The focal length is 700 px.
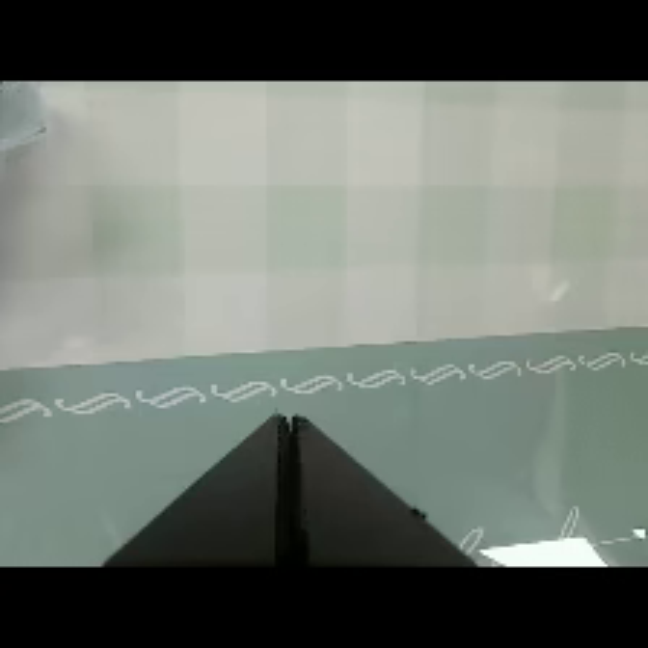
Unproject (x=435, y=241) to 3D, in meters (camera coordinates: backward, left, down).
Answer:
(-0.343, -0.066, -0.046)

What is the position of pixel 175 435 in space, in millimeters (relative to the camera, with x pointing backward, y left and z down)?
(-324, 59, 47)

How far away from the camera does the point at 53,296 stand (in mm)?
296

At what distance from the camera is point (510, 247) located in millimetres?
355

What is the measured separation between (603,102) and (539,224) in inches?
2.72

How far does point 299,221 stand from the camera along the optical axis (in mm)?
321

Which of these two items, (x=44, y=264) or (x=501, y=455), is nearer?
(x=44, y=264)

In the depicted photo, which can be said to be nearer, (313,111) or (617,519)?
(313,111)

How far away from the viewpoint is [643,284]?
0.38 meters

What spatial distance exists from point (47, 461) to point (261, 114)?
0.594 ft

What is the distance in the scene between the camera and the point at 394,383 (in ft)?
1.15

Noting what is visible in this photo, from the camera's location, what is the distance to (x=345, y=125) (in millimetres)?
318

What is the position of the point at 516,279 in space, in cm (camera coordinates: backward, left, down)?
(-36.0, -11.1, -2.9)

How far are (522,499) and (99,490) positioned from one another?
0.746ft

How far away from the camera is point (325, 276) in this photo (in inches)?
12.99

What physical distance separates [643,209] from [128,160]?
0.882ft

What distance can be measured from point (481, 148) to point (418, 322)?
90 mm

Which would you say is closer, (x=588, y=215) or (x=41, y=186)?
(x=41, y=186)

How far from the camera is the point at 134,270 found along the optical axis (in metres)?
0.30

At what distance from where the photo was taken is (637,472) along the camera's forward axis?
408mm

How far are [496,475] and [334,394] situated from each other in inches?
4.27
